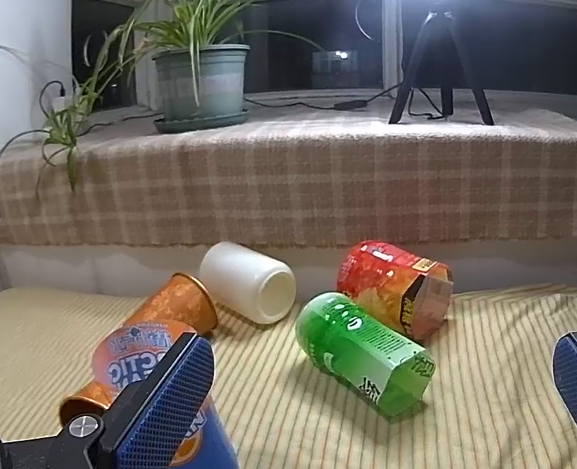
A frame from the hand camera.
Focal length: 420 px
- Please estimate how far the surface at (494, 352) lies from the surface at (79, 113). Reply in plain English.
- A straight line from the surface at (494, 352) to the surface at (79, 113) would be 54.3 cm long.
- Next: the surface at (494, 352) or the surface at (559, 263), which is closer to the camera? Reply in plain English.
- When the surface at (494, 352) and the surface at (559, 263) are compared by distance to the camera, the closer is the surface at (494, 352).
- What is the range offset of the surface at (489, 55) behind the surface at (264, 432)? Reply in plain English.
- The camera's distance to the surface at (489, 55) is greater than its distance to the surface at (264, 432) by 73.9 cm.
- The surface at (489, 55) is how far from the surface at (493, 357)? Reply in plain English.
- As the crow flies, the surface at (493, 357) to the surface at (489, 55) is 103.1 cm.
